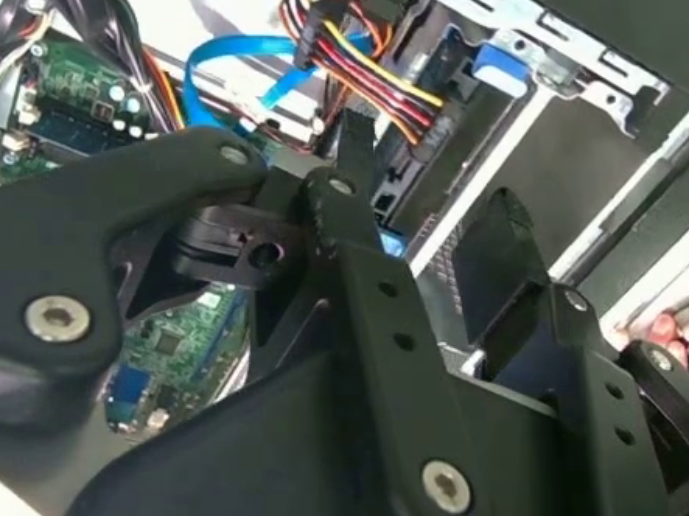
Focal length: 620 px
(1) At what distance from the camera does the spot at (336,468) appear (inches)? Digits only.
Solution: 2.8
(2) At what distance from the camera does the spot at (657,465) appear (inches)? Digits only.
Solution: 3.3
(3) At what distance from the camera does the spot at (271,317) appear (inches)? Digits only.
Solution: 4.6
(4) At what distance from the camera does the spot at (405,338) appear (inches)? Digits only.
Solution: 3.3
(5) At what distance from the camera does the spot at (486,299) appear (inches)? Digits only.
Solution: 5.6
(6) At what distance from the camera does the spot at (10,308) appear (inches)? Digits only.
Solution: 2.7
